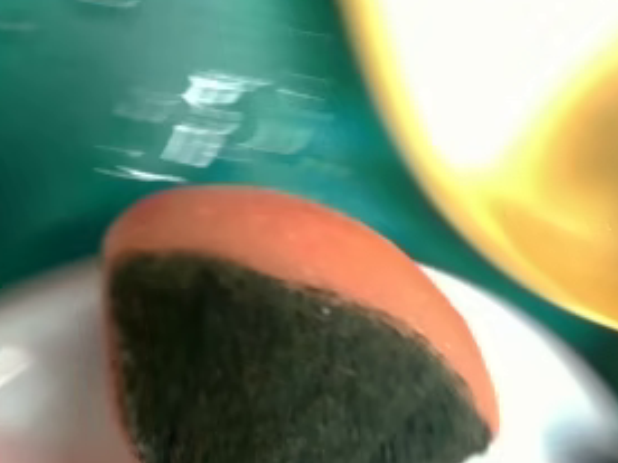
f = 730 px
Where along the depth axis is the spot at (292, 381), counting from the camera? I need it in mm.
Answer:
Depth: 77 mm.
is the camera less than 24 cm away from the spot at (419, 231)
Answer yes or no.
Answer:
yes
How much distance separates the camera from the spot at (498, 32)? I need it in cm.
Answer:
Depth: 14.9 cm.
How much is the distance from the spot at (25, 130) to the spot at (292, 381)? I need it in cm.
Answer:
Best guess: 7.7 cm.
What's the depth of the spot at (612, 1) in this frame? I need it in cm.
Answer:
Depth: 15.5 cm.
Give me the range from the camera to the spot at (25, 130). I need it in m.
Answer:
The camera is 0.126 m from the spot at (25, 130).
